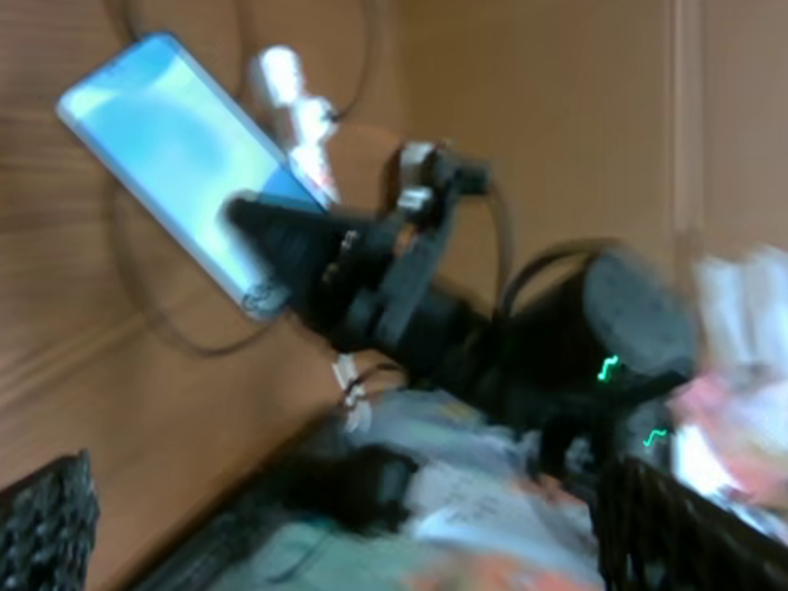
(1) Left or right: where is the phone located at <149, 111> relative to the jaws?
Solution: Left.
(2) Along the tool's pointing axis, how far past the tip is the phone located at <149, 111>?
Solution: About 22.9 cm.
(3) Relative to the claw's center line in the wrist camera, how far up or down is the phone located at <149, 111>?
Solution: Up: 3.1 cm.
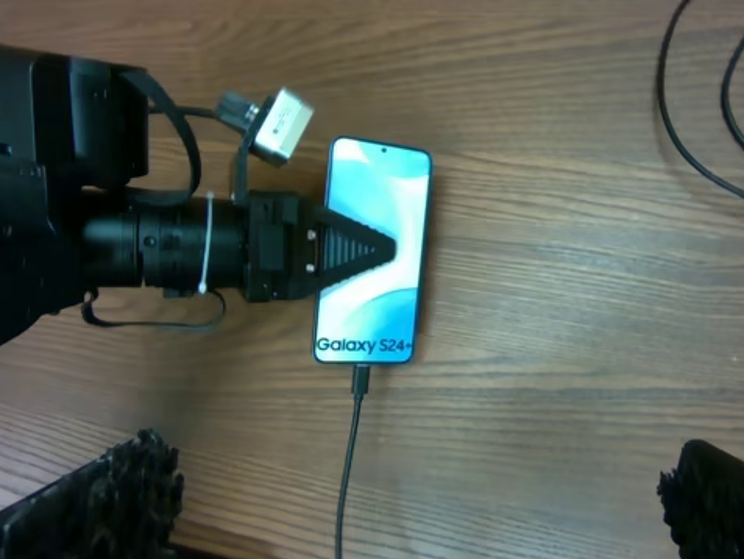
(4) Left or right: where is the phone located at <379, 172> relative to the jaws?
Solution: Left.
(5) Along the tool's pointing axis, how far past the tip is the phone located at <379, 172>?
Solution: About 28.8 cm.
